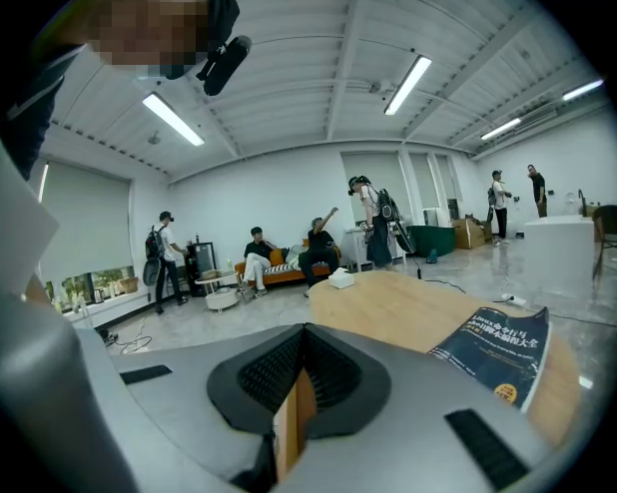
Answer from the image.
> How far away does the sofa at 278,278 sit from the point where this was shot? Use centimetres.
Approx. 225.2 centimetres
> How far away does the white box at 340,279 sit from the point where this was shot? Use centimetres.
Approx. 71.9 centimetres
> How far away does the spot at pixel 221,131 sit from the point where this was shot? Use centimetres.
Approx. 188.8 centimetres
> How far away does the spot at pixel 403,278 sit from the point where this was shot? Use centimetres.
Approx. 66.9 centimetres
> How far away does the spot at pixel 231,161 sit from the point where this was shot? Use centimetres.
Approx. 265.8 centimetres
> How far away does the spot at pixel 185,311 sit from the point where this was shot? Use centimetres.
Approx. 173.8 centimetres
